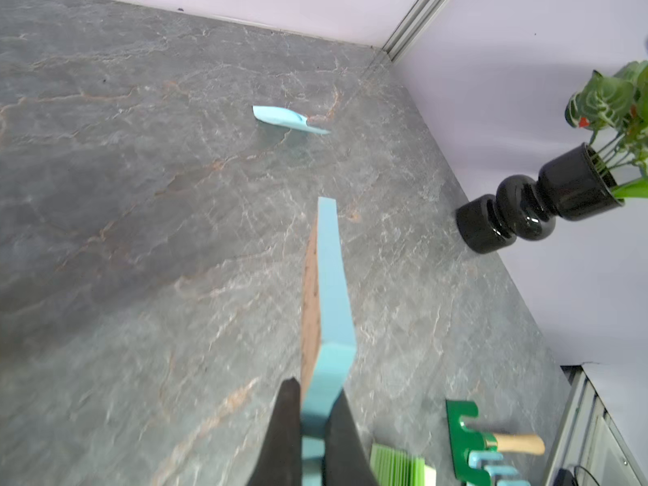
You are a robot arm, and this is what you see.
1. Camera-wise, the spot at x=43, y=371 or the spot at x=385, y=392, which is closer?
the spot at x=43, y=371
2. depth from camera for the spot at x=444, y=233
18.2 in
3. Work out how far the spot at x=391, y=211 is from the camera's viewpoint.
16.1 in
4. Please report the distance between the lens and the spot at x=273, y=152.
12.8 in
5. Check which of the spot at x=42, y=291 and the spot at x=245, y=255 is farther from the camera.
the spot at x=245, y=255
6. What's the as-the-crow-flies distance from the spot at x=385, y=392 to the spot at x=273, y=152?
11.1 in
7. How far do you reckon the spot at x=42, y=291 is from the spot at x=391, y=211?
15.0 in
